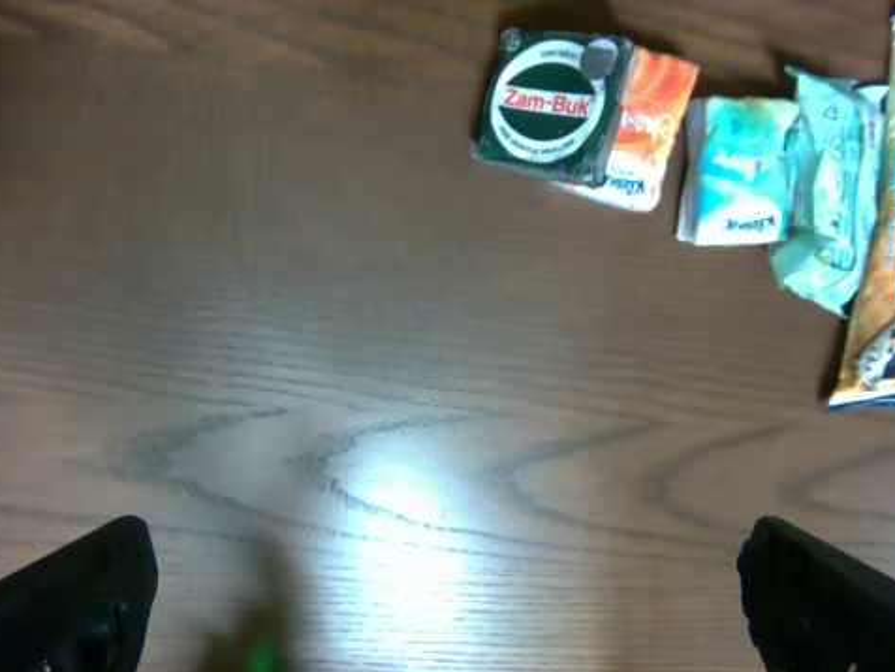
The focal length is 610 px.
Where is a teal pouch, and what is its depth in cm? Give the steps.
Pixel: (820, 256)
Edge pixels: (816, 301), (839, 80)
Size in the image = sqrt((839 - 816)^2 + (301 - 80)^2) = 222 px
Physical size: about 11.1 cm
Depth = focal length * physical size / size in the image = 610 * 11.1 / 222 = 30.5 cm
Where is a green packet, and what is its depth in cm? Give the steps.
Pixel: (557, 91)
Edge pixels: (490, 85), (618, 116)
Size in the image = sqrt((618 - 490)^2 + (116 - 85)^2) = 132 px
Physical size: about 6.3 cm
Depth = focal length * physical size / size in the image = 610 * 6.3 / 132 = 29.1 cm
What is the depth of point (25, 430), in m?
0.33
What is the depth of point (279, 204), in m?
0.32
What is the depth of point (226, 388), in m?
0.34
